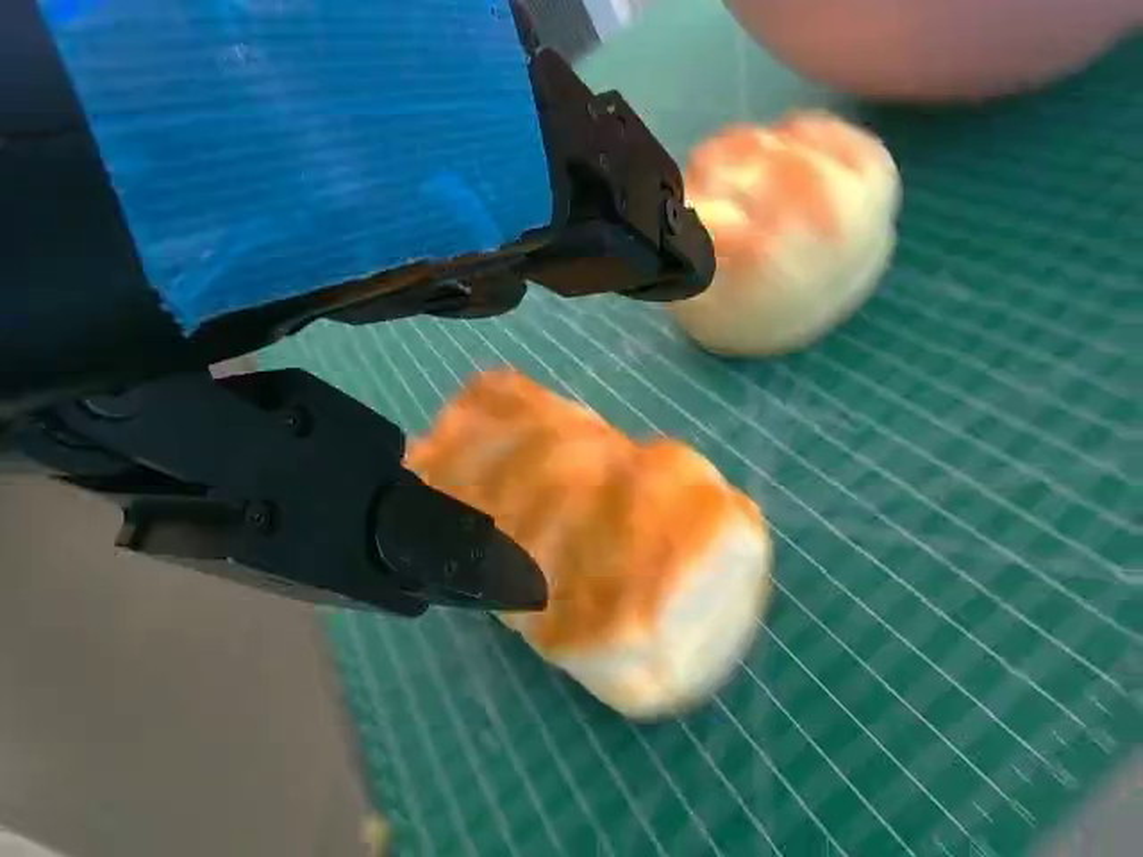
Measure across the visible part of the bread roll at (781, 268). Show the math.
Physical size ≈ 7.5 cm
Edge pixels: (770, 354), (803, 112)
Apparent size = √((803 - 770)² + (354 - 112)²) = 244 px
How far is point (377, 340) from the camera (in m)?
0.351
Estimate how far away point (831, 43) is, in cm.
22.6
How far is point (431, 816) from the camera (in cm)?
17.6
